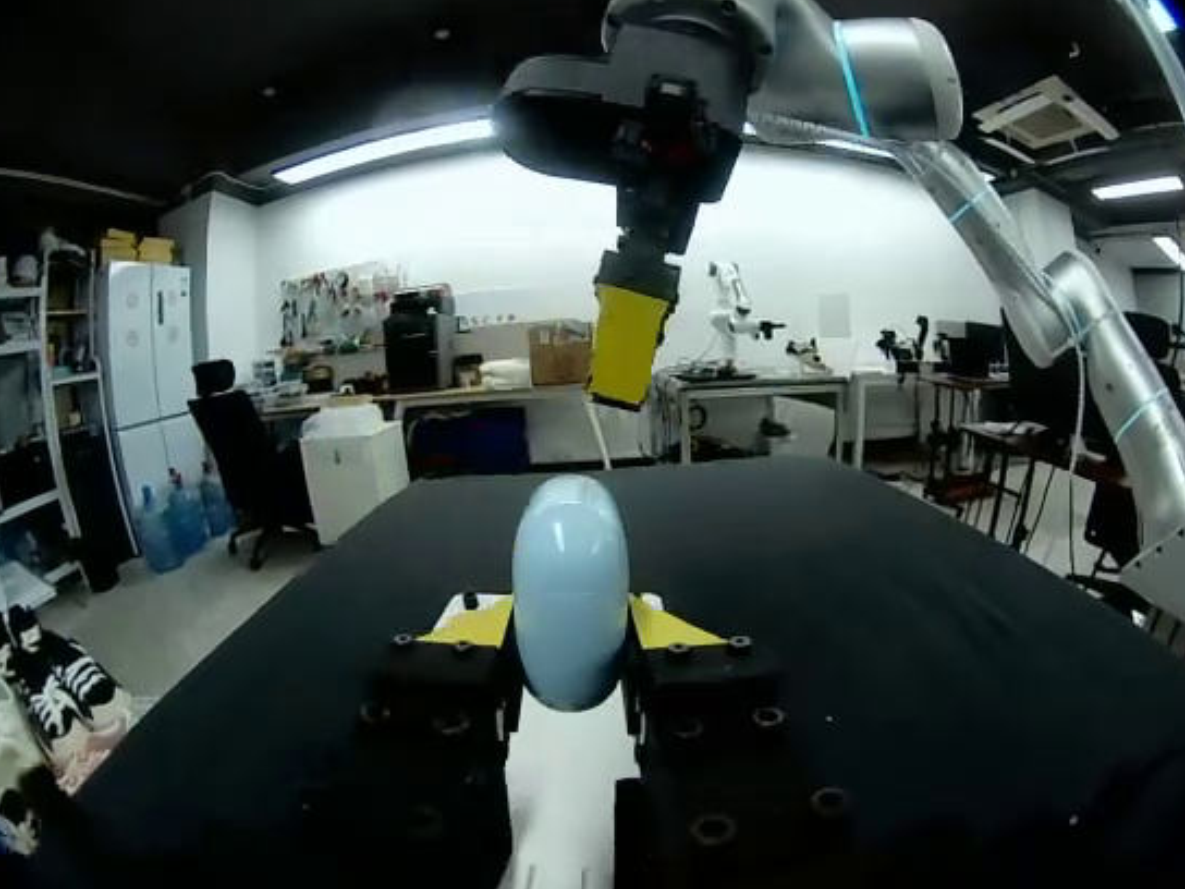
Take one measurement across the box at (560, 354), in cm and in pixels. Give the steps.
Physical span ≈ 34.8 cm
Opposite edges: (560, 321), (560, 384)
Apparent span = 384 - 321 = 63 px
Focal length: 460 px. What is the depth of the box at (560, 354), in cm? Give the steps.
Depth = focal length * physical span / apparent span = 460 * 34.8 / 63 = 254.1 cm
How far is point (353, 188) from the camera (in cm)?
295.3
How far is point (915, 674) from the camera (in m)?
0.193
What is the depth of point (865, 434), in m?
3.062
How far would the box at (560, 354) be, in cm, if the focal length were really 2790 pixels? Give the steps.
Depth = focal length * physical span / apparent span = 2790 * 34.8 / 63 = 1541.1 cm
